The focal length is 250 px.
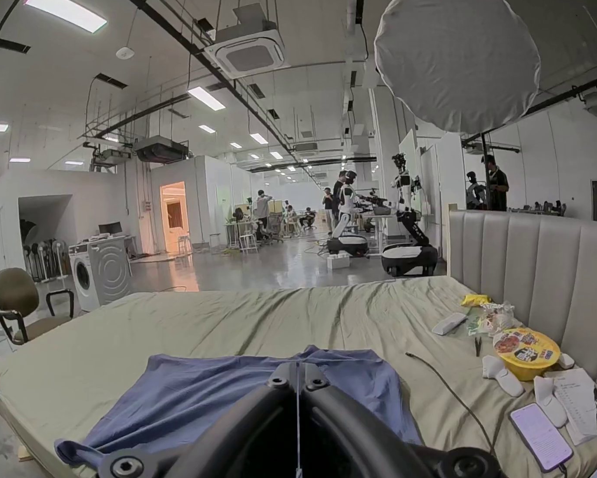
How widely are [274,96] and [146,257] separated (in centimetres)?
651.9

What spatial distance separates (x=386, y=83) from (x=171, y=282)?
4071 mm

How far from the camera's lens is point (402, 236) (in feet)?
16.777

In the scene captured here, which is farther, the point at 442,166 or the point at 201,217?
the point at 201,217

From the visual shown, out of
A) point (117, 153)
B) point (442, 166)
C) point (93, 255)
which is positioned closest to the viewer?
point (93, 255)

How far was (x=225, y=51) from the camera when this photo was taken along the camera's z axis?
107.05 inches

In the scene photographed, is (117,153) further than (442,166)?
Yes

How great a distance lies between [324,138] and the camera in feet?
25.915

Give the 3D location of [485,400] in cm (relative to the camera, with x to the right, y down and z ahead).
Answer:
(38.4, 31.6, 33.0)

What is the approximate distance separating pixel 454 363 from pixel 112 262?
319.5 cm

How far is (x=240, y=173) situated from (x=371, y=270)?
604.9cm

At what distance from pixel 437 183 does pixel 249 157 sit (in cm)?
630.3

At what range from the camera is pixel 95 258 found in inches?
83.96

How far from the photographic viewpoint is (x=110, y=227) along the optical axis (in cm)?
609.5

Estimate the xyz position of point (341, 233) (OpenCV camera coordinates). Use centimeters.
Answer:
(75.6, -10.9, 432.3)

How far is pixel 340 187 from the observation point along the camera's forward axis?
14.562 feet

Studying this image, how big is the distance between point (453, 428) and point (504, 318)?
421mm

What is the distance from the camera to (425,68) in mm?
924

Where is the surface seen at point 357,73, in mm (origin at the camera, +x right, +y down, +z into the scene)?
(1642, -4668, 5869)

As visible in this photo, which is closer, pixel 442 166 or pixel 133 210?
pixel 442 166

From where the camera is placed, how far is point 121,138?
627.9 cm

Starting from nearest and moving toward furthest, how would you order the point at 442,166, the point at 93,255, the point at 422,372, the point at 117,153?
the point at 422,372, the point at 93,255, the point at 442,166, the point at 117,153

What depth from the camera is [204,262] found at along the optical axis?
5240mm
